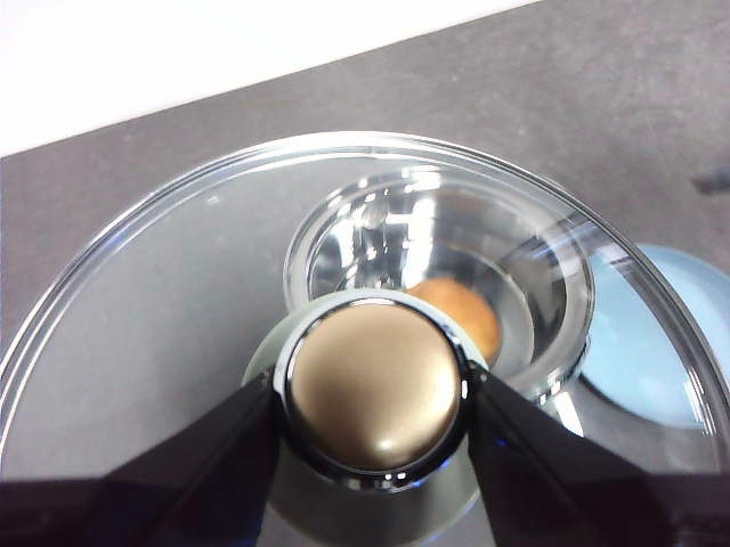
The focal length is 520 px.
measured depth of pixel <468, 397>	11.6 centimetres
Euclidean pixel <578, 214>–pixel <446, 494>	11.2 centimetres
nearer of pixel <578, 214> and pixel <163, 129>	Pixel <578, 214>
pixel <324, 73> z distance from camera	79.5 centimetres
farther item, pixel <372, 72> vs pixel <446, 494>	Pixel <372, 72>
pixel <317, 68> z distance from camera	80.4 centimetres
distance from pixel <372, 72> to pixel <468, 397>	75.6 centimetres
